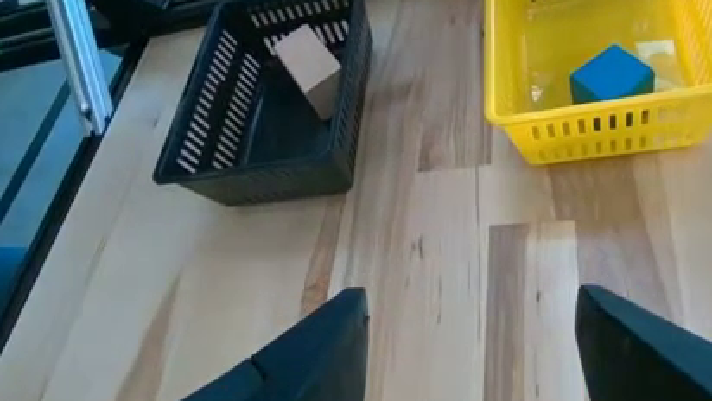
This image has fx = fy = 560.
What's the camera's distance to the black tray at (x=268, y=101)?
A) 66.4 cm B) 105.8 cm C) 168.6 cm D) 41.7 cm

D)

Which is the closer of the two, the yellow tray at (x=623, y=6) or the blue block at (x=609, y=75)?
A) the blue block B) the yellow tray

A)

What's the distance to the tan block at (x=308, y=66) from the camera position?
A) 78.5 cm B) 17.5 cm C) 8.3 cm D) 37.1 cm

D)

For this image, determine the depth of the point at (x=564, y=355).
A) 40.4 cm B) 68.0 cm C) 24.1 cm

C)

